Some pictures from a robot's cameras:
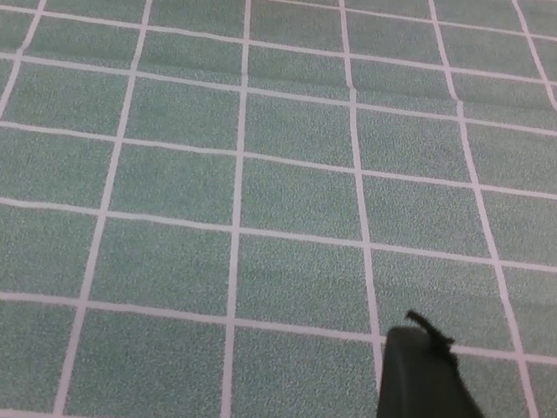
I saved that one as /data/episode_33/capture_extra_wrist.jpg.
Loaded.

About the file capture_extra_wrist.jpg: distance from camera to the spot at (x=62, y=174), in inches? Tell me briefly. The depth at the spot at (x=62, y=174) is 10.9 in.
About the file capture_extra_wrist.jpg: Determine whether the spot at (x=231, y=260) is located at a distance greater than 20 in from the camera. No
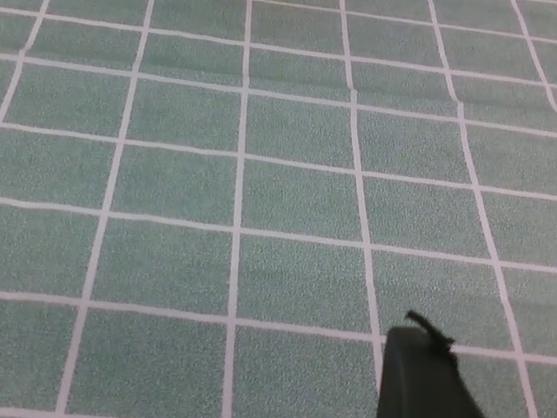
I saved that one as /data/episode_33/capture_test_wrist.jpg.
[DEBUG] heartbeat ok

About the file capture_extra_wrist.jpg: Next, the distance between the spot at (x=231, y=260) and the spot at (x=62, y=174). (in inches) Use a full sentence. Taking depth into account, the spot at (x=231, y=260) and the spot at (x=62, y=174) are 2.8 in apart.
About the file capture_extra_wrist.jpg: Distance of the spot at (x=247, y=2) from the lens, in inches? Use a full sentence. The camera sees the spot at (x=247, y=2) at a depth of 14.9 in.
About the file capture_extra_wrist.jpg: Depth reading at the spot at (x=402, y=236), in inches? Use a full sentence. The camera sees the spot at (x=402, y=236) at a depth of 11.5 in.
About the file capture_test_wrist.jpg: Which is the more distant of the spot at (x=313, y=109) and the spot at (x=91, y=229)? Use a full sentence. Between the spot at (x=313, y=109) and the spot at (x=91, y=229), the one lying at greater depth is the spot at (x=313, y=109).
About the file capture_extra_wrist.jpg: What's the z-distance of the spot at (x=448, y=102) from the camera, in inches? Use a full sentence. The spot at (x=448, y=102) has a depth from the camera of 13.9 in.
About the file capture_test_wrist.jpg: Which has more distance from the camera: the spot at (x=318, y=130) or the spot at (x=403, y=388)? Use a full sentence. From the camera's viewpoint, the farther of the spot at (x=403, y=388) and the spot at (x=318, y=130) is the spot at (x=318, y=130).
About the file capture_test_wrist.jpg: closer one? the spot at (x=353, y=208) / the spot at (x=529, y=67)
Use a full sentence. Of the spot at (x=353, y=208) and the spot at (x=529, y=67), nearest the camera position is the spot at (x=353, y=208).
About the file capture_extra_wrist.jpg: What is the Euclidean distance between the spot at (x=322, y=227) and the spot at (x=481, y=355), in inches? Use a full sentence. The vector from the spot at (x=322, y=227) to the spot at (x=481, y=355) has a length of 2.8 in.
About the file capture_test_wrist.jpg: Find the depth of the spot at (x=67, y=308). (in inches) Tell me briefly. The depth of the spot at (x=67, y=308) is 9.5 in.
